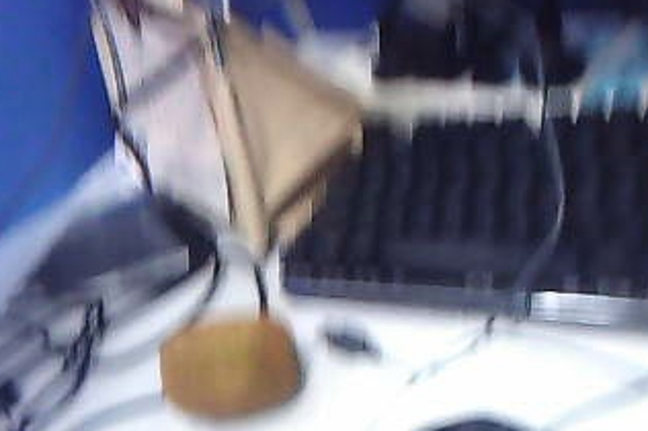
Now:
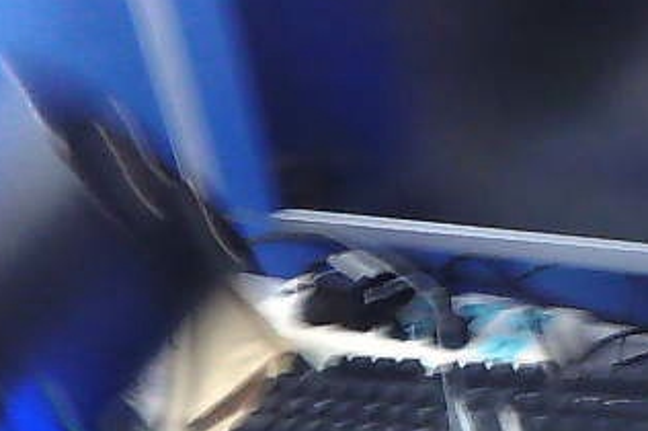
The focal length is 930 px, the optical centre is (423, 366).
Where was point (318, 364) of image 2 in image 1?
[406, 125]
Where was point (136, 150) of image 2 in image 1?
moved
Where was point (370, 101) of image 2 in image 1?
out of view
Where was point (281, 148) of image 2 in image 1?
out of view
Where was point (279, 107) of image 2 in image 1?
out of view
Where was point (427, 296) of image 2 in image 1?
[530, 23]
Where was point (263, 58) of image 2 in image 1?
out of view
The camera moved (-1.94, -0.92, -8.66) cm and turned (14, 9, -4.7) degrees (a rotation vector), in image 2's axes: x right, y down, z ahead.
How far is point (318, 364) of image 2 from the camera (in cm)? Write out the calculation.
Match in image 1: (406, 125)
Lens distortion: small
Corrected for the turn = (406, 125) rotated by (-14, -9, 4.7) degrees = (271, 349)
Disparity in x = 271 - 318 = -47 px
Pixels from centre = 271 - 423 = -152 px
Depth = (focal length · move right - pixels from centre · move ahead) / disparity = (930 · (-1.94) - (-152) · (-8.66)) / (-47) = (-1804.2 - 1316.32) / (-47) = -3120.52 / (-47) = 66.4 cm
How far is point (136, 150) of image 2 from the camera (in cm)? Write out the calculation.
Match in image 1: it moved, so can't triangulate
Depth by eye ≈ 21.6 cm
